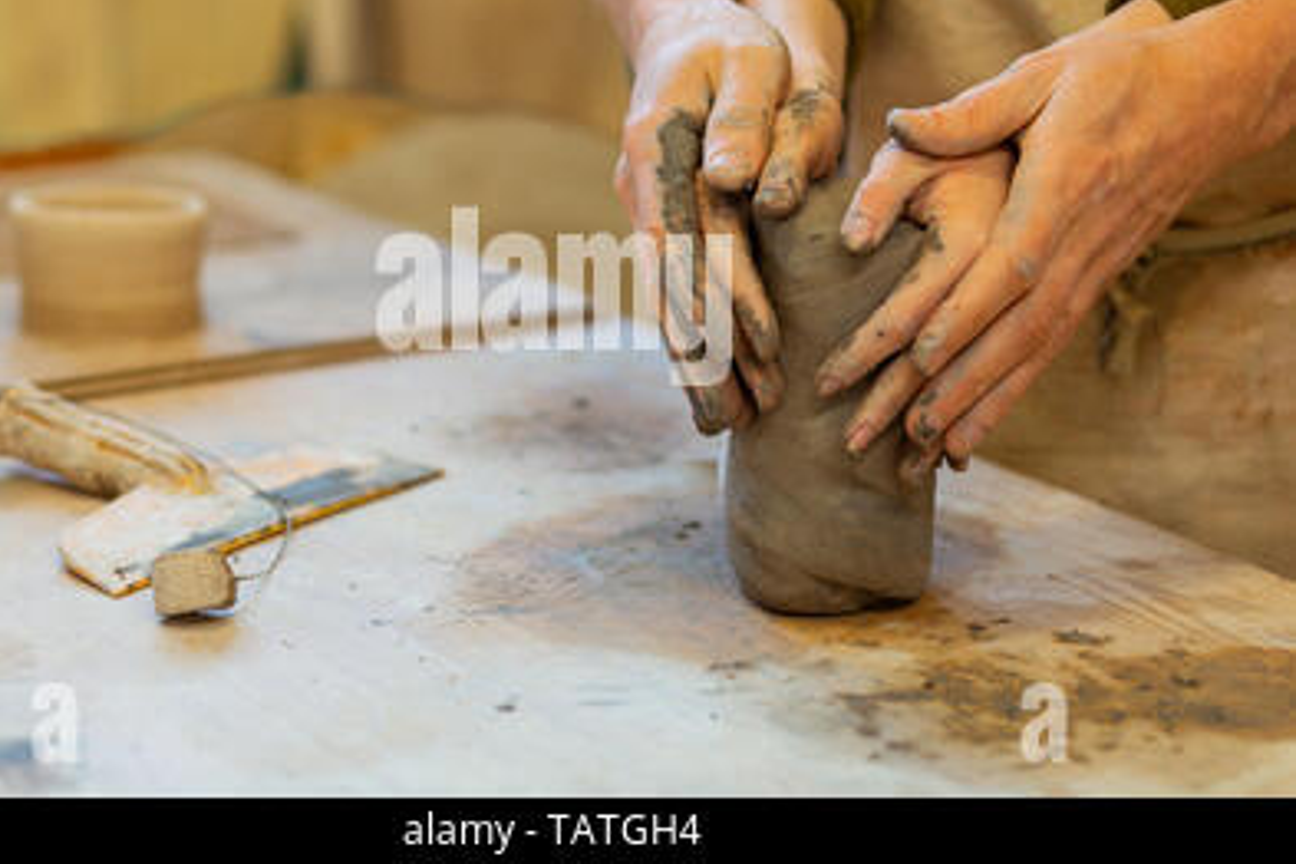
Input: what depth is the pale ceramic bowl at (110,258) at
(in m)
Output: 1.56
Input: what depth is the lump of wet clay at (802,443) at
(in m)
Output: 1.21
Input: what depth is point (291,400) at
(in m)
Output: 1.48
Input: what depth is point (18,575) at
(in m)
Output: 1.24
